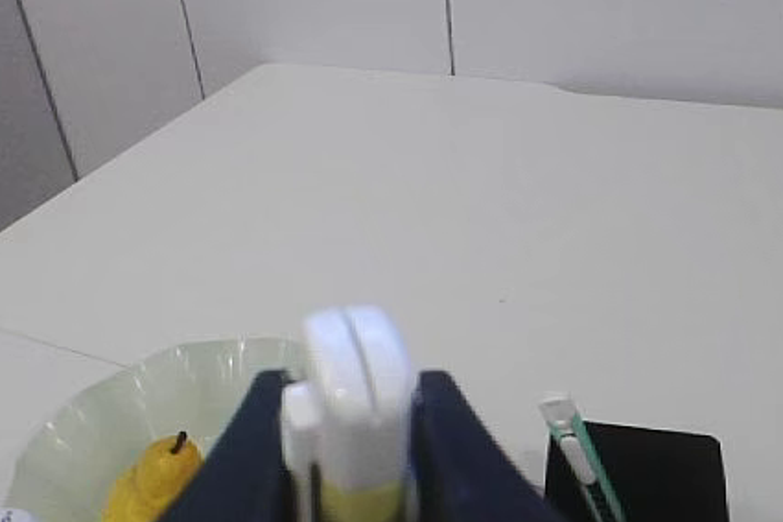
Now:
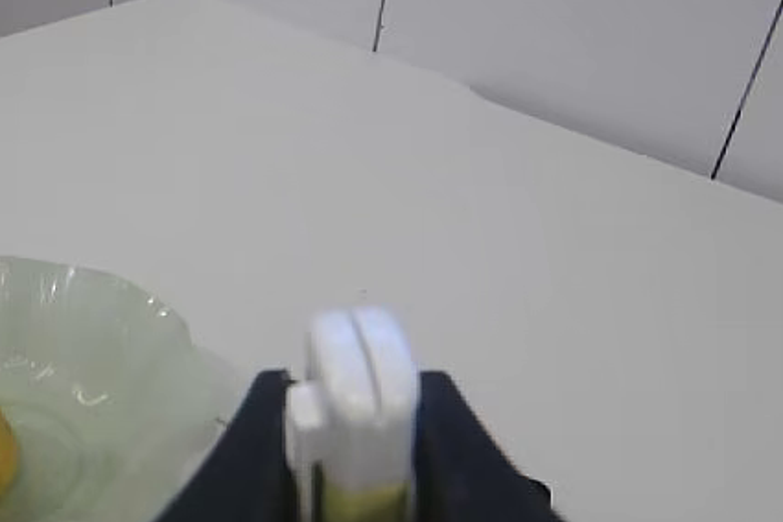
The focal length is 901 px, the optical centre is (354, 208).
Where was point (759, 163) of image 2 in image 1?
out of view
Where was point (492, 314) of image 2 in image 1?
[628, 293]
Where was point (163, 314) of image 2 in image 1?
hidden
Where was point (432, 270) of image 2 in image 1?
[559, 266]
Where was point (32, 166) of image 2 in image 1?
[179, 261]
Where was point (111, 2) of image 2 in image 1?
[204, 95]
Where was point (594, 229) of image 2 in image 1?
[707, 189]
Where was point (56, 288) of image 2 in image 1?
[232, 362]
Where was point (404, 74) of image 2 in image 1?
[486, 89]
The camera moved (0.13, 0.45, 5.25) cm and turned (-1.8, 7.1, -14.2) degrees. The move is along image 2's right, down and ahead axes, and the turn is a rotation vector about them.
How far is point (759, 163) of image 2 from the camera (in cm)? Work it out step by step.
In image 1: out of view, so can't triangulate
Depth by eye ≈ 89.2 cm
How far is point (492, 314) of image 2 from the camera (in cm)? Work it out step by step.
In image 1: (628, 293)
Lens distortion: small
Corrected for the turn = (628, 293) rotated by (1.8, -7.1, 14.2) degrees = (486, 312)
Parallax in x = 486 − 492 = -6 px, too small to triangulate
Depth by eye ≈ 65.8 cm
